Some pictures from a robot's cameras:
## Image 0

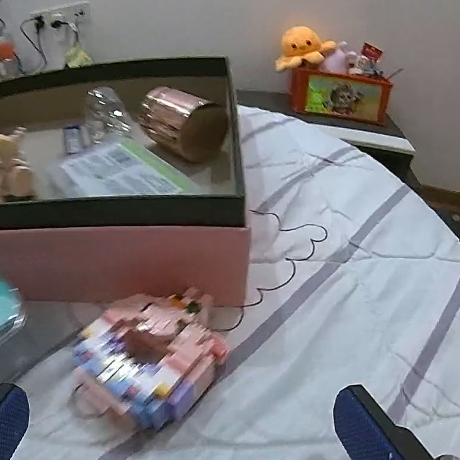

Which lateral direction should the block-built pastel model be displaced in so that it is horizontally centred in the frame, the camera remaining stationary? Right
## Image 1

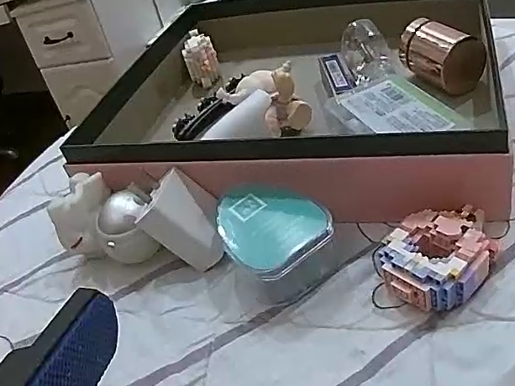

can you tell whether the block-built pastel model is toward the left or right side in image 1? Right
